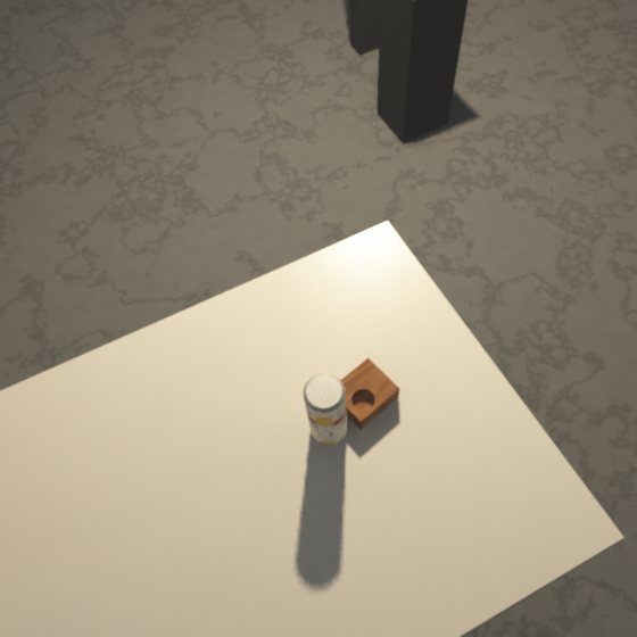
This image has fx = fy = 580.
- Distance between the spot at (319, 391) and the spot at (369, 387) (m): 0.130
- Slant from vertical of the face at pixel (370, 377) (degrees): 90
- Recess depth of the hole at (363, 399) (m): 0.013
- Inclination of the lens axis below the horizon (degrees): 59
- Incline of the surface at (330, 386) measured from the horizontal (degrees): 0
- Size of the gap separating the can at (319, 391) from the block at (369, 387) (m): 0.006
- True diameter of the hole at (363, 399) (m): 0.033
